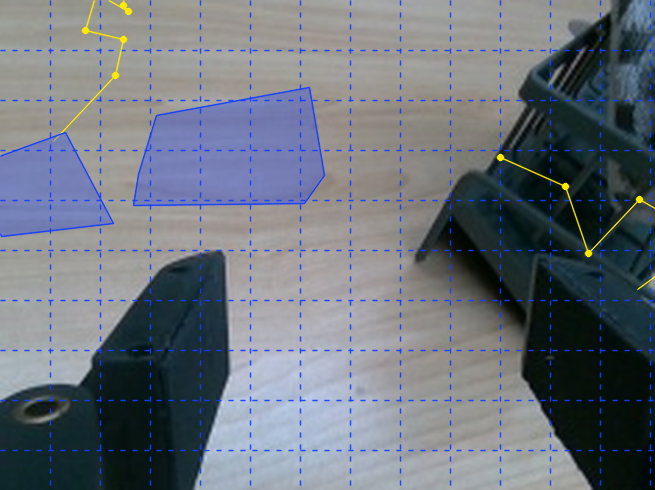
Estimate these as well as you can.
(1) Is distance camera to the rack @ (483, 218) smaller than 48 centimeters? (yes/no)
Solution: Yes.
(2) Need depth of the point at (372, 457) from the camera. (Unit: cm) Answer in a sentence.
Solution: The camera is 21.4 centimeters from the point at (372, 457).
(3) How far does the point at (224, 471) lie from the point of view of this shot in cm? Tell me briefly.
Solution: About 19.7 centimeters from the camera.
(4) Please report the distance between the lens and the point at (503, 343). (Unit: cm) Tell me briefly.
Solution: About 26.5 centimeters from the camera.
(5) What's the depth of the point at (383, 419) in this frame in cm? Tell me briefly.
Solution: Roughly 22.5 centimeters.
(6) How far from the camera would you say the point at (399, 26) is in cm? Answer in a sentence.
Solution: That's 43.1 centimeters.
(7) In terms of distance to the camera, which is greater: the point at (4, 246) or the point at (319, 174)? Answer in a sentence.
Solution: The more distant is the point at (319, 174).
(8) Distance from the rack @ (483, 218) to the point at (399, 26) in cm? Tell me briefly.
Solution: 23.2 centimeters or so.
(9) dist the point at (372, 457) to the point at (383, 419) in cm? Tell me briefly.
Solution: About 1.7 centimeters apart.
